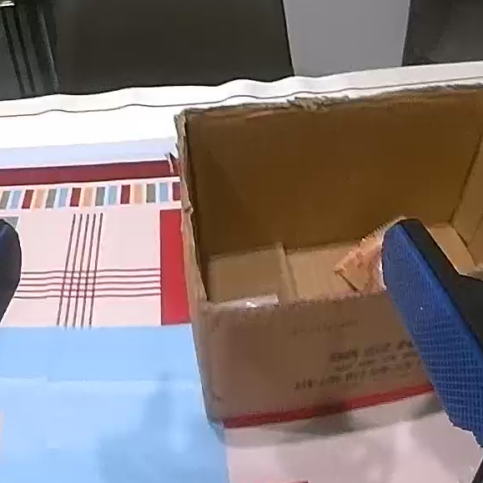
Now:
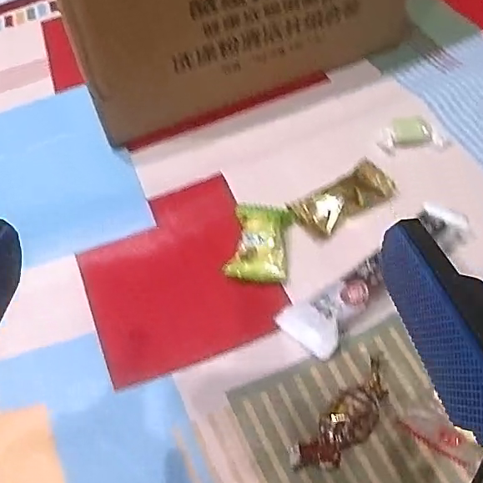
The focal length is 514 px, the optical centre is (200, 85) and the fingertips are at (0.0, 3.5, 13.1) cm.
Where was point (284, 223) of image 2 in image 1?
out of view
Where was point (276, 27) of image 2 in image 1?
[409, 361]
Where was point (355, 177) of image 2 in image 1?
out of view
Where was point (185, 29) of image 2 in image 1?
[319, 365]
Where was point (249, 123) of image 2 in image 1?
[350, 428]
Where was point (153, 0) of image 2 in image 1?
[299, 354]
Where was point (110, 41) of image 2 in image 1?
[240, 361]
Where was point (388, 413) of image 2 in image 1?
out of view
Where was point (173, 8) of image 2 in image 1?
[314, 354]
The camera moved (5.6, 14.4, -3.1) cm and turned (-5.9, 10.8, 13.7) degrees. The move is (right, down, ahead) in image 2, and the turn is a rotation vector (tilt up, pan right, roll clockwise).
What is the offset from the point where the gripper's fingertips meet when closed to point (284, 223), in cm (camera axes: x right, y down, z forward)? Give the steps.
Match in image 1: out of view, so can't triangulate
Depth by eye ~ 26.5 cm
Right of the camera ~ 4.5 cm
Down from the camera ~ 7.4 cm
From the fingertips = (right, down, depth) - fingertips = (4.5, 7.4, 26.5) - (0.0, 3.5, 13.1) = (4.5, 3.9, 13.4) cm
Would the fingertips close on that exact spot? no
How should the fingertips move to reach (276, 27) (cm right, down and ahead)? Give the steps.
Match in image 1: (409, 361)
Lens distortion: too large to triangulate
Depth by eye ~ 31.9 cm
Right of the camera = (x - centre x) * depth / focal length = (276 - 200) * 31.9 / 514 = 4.7 cm
Down from the camera = (y - centre y) * depth / focal length = (27 - 85) * 31.9 / 514 = -3.6 cm
From the fingertips = (right, down, depth) - fingertips = (4.7, -3.6, 31.9) - (0.0, 3.5, 13.1) = (4.7, -7.1, 18.8) cm
Would the fingertips close on that exact spot? no
